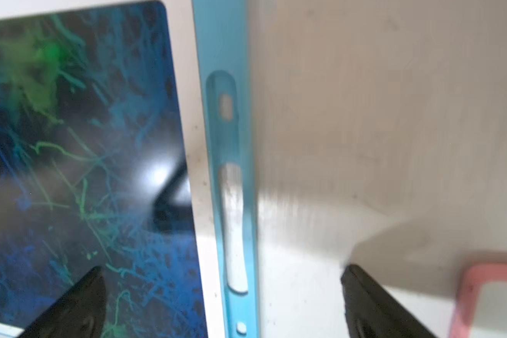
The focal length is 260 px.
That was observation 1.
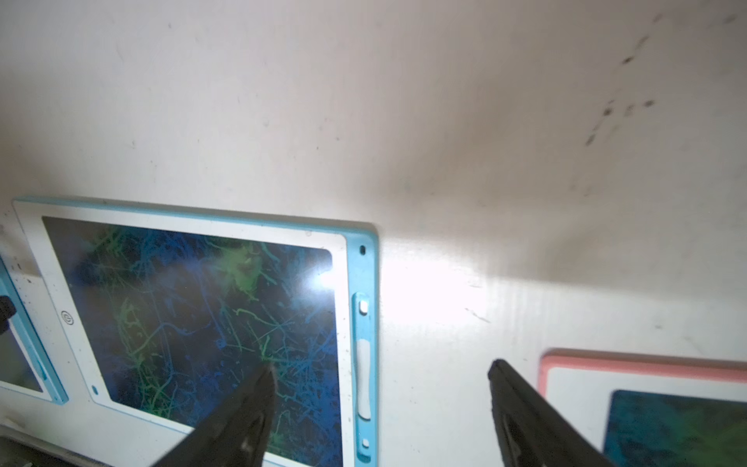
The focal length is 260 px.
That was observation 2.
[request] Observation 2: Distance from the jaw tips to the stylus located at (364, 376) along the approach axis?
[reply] 0.041m
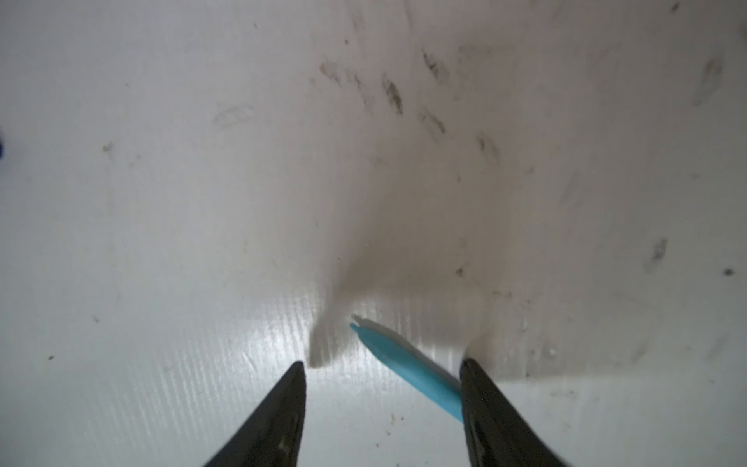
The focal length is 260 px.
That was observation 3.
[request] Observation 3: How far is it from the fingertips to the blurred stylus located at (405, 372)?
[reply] 0.011m
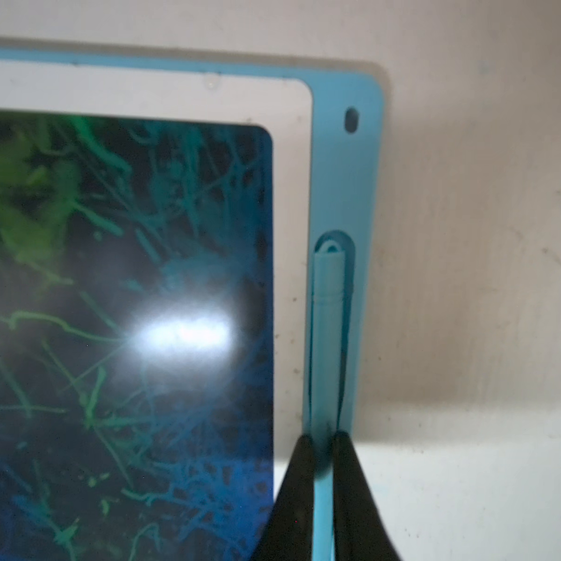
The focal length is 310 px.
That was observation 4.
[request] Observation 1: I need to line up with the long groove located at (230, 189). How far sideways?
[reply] 0.004m right
